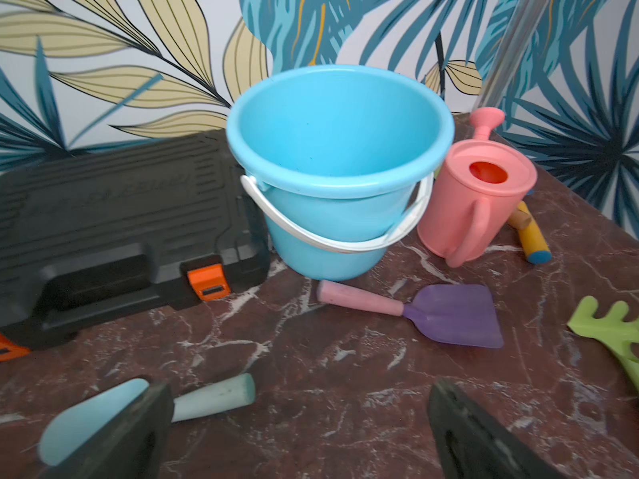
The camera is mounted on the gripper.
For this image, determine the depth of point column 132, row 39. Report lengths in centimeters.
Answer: Point column 132, row 39 lies at roughly 38.6 cm from the camera.
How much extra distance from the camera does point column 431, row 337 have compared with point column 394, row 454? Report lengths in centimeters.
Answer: Depth-wise, point column 431, row 337 exceeds point column 394, row 454 by 5.8 cm.
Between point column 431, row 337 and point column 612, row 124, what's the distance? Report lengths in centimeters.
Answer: From point column 431, row 337 to point column 612, row 124 it is 47.5 cm.
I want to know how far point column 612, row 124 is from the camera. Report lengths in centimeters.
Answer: The camera sees point column 612, row 124 at a depth of 47.3 cm.
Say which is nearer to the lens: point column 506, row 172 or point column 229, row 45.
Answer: In this photo, of point column 506, row 172 and point column 229, row 45, the one closer to the camera is point column 506, row 172.
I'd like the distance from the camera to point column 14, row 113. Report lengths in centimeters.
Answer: From the viewpoint of this photo, point column 14, row 113 is 39.3 cm away.
